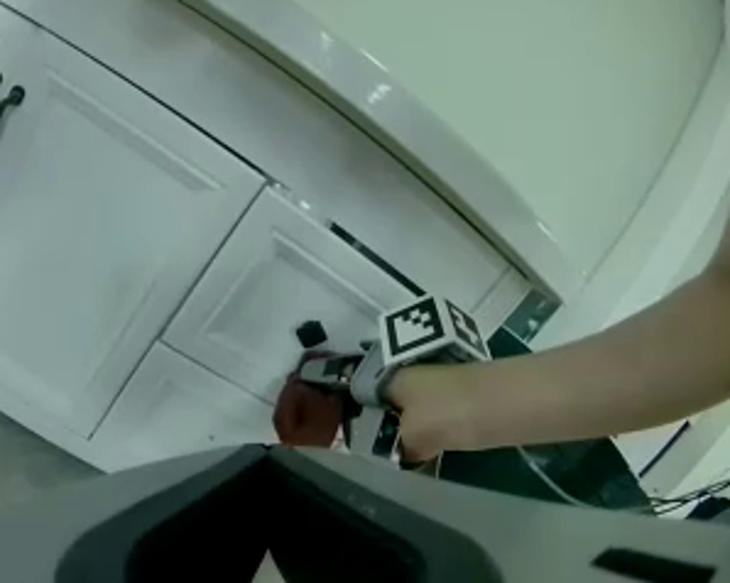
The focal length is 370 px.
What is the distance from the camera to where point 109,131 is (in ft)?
0.914

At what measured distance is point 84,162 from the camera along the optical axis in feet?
0.925

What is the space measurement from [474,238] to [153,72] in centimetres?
38.0

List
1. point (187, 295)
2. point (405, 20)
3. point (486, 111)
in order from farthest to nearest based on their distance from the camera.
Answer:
point (486, 111), point (405, 20), point (187, 295)

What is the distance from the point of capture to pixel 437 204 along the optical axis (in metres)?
0.401

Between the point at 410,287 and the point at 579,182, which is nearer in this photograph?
the point at 410,287

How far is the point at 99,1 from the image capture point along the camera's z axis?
226mm

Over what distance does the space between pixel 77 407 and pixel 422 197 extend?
1.662 feet

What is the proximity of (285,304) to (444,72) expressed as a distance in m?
0.878

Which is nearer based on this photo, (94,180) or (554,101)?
(94,180)

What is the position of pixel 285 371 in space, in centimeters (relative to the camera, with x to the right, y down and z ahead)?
(-9.3, 9.7, 43.6)

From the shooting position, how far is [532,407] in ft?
0.896

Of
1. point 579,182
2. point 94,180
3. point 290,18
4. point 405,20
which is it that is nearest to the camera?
point 290,18

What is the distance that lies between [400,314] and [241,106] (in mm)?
252

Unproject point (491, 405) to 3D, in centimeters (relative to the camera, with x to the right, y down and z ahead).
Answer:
(9.8, 8.6, 28.6)

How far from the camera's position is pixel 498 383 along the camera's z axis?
28.9cm

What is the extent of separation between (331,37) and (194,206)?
204mm

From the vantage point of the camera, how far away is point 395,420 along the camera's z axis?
0.334 meters

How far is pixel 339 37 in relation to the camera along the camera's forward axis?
0.903ft

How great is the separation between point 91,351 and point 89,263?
0.117m

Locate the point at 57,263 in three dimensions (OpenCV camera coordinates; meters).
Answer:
(-0.329, -0.028, 0.309)

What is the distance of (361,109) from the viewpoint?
0.304m

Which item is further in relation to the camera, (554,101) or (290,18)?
(554,101)
